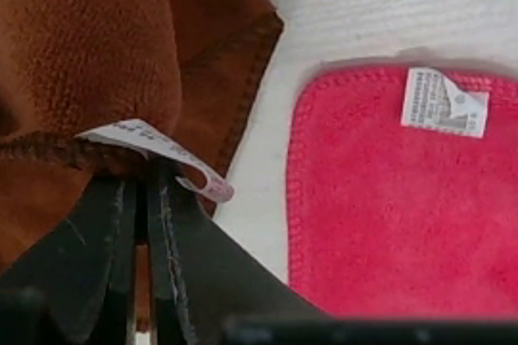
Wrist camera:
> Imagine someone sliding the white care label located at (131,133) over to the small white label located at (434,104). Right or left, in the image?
right
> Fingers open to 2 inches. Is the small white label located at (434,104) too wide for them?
no
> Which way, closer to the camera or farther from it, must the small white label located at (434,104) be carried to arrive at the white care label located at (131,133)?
closer
